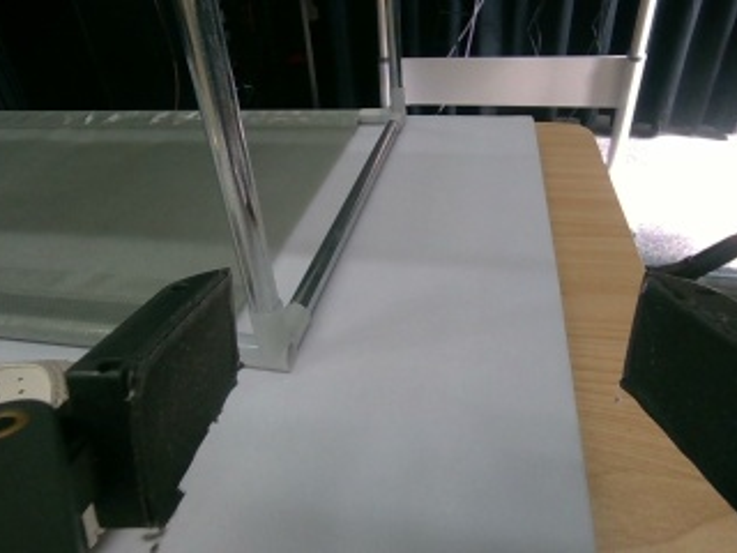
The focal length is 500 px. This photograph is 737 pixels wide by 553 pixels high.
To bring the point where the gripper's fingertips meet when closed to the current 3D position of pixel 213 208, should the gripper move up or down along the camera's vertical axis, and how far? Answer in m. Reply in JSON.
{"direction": "up", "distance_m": 0.046}

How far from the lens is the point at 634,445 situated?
0.16 m

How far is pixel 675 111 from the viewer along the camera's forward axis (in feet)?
5.31

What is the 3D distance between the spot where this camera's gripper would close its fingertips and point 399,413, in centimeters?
6.5

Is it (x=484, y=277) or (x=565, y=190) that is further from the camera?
(x=565, y=190)

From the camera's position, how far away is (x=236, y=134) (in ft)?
0.46

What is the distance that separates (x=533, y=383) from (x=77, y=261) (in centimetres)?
22.2

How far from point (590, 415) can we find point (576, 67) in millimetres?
662

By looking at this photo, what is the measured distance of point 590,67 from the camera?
2.277 feet

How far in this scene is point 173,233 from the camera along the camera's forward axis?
0.27 meters

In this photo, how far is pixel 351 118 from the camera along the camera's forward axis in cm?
39.8

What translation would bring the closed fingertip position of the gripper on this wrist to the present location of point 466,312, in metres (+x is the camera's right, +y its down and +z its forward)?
(0.028, 0.008, 0.092)

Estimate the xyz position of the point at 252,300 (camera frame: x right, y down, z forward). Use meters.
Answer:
(-0.039, 0.008, 0.170)

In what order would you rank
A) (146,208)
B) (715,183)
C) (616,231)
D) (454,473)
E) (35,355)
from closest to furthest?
(454,473)
(35,355)
(616,231)
(146,208)
(715,183)

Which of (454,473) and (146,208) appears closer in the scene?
(454,473)

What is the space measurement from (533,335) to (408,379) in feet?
0.17

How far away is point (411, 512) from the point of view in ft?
0.45

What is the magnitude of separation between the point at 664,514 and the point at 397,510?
0.08 metres

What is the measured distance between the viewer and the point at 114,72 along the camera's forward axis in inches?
59.84

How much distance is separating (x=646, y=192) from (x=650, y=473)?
1558mm

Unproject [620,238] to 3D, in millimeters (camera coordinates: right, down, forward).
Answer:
(136, -20, 266)

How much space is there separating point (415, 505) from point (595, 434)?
7.0cm

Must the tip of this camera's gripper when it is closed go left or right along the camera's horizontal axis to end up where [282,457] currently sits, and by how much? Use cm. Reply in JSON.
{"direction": "left", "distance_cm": 3.8}

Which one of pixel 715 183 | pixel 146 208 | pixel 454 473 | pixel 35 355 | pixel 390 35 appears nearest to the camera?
pixel 454 473

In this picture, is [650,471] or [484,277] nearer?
[650,471]

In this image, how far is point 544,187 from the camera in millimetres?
319

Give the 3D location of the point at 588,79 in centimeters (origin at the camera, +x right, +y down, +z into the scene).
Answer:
(31.5, -28.2, 70.4)
